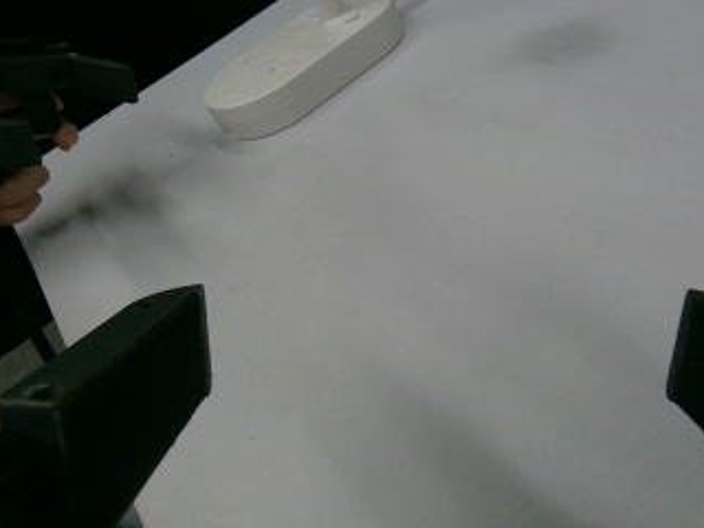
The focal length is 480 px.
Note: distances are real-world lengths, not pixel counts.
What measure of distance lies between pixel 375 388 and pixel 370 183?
0.428ft

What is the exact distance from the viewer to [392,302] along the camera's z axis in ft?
0.705

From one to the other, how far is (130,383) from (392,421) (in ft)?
0.405

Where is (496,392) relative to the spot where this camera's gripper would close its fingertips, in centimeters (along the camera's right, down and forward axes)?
(3.4, 4.0, 5.7)

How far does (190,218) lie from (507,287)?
22.6cm

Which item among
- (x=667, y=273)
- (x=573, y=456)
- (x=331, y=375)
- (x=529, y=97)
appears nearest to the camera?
(x=573, y=456)

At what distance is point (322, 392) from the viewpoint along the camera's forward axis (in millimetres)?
199

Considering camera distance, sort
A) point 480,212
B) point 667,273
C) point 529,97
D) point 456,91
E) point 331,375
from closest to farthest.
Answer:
point 667,273
point 331,375
point 480,212
point 529,97
point 456,91

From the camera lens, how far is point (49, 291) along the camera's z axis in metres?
0.343

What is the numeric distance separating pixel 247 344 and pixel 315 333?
0.120 ft

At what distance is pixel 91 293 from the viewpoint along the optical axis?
32.0 centimetres

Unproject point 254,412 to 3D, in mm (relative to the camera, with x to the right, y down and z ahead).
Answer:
(-41, 63, 207)

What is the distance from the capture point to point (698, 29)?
0.248 meters

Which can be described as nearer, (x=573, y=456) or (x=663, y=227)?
(x=573, y=456)

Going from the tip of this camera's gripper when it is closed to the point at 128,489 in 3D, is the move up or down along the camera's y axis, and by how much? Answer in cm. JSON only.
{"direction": "down", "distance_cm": 2.6}

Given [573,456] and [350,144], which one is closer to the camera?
[573,456]

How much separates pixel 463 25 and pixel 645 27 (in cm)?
13.6

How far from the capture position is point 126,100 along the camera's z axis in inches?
13.27

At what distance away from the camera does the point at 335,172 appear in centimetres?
30.1

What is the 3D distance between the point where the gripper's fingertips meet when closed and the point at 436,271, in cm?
10.7

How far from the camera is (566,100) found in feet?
0.841

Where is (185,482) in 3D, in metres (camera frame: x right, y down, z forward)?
(-0.067, 0.089, 0.199)

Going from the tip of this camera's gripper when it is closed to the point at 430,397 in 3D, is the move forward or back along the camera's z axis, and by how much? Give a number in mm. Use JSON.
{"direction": "forward", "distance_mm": 67}

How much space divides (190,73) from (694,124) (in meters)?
0.491

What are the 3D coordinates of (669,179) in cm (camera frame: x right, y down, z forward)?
(13.7, -3.6, 19.5)

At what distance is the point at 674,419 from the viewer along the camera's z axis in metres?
0.139

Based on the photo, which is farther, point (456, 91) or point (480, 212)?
point (456, 91)
